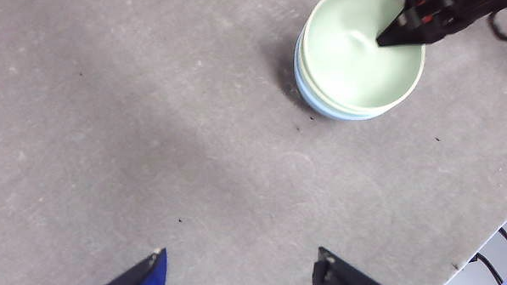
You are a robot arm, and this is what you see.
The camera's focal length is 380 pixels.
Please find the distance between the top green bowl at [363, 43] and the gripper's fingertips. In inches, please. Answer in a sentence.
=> The Euclidean distance from the gripper fingertips to the top green bowl at [363, 43] is 16.0 in.
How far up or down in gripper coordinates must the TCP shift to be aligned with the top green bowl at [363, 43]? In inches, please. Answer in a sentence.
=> The up/down move of the end effector in its own frame that lines it up with the top green bowl at [363, 43] is 2.6 in up.
